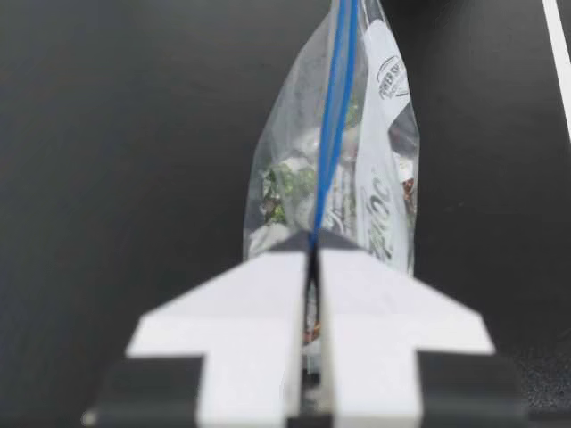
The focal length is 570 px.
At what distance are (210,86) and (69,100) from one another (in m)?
0.090

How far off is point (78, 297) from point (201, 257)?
6.4 centimetres

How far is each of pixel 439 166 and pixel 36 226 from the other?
0.238 meters

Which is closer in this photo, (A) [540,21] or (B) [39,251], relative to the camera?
(B) [39,251]

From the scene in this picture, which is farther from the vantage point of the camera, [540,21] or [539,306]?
[540,21]

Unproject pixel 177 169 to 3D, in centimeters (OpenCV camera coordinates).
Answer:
(-7.4, -2.4, 33.5)

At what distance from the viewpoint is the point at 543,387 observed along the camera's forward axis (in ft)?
0.924

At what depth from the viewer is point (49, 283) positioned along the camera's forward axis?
0.956 ft

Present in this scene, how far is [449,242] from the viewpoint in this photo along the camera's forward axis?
323 millimetres

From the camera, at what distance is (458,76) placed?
404 millimetres

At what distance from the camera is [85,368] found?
269 millimetres

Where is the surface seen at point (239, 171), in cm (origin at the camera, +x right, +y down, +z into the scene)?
(-3.8, -2.3, 33.6)

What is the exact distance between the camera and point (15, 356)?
271mm

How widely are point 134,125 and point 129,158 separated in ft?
0.089

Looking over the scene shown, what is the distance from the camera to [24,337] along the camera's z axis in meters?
0.275

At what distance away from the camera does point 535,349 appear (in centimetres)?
29.2

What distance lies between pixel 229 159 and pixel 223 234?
2.10 inches

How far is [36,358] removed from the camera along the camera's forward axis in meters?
0.271

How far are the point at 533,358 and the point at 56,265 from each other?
25.1 cm

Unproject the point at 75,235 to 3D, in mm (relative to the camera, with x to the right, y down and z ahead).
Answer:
(-123, 14, 308)
